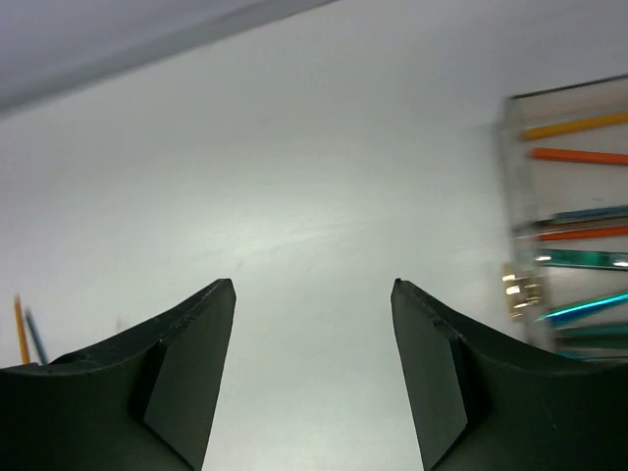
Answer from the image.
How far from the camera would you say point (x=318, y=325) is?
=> 31.9 centimeters
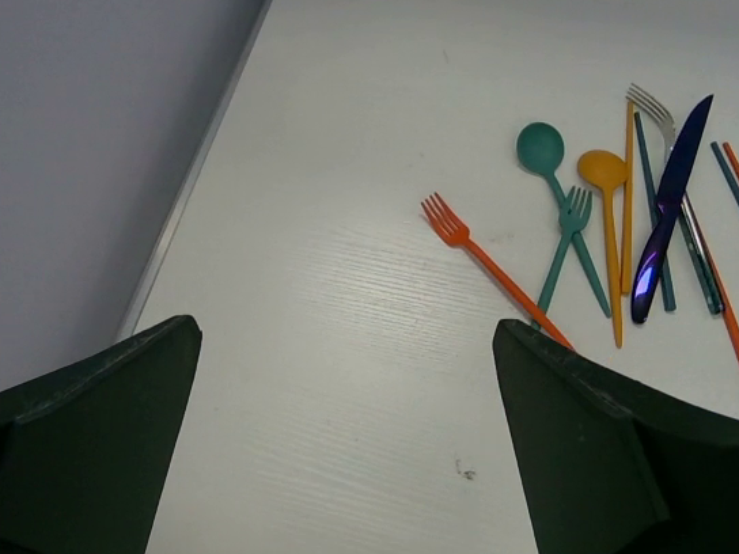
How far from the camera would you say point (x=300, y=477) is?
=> 38.7 centimeters
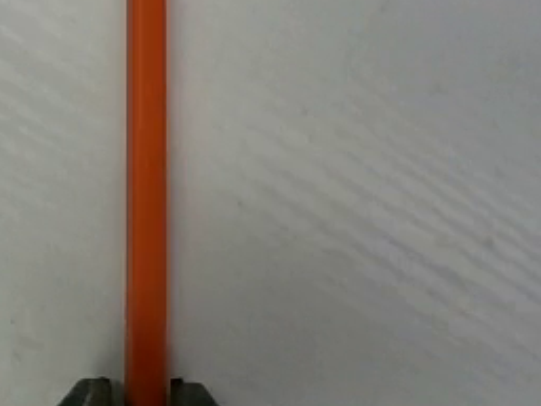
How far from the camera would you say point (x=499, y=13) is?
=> 14.6 centimeters
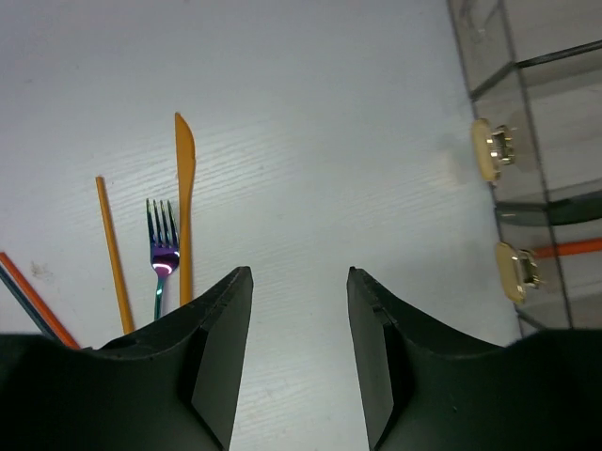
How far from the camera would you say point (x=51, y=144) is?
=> 29.0 centimeters
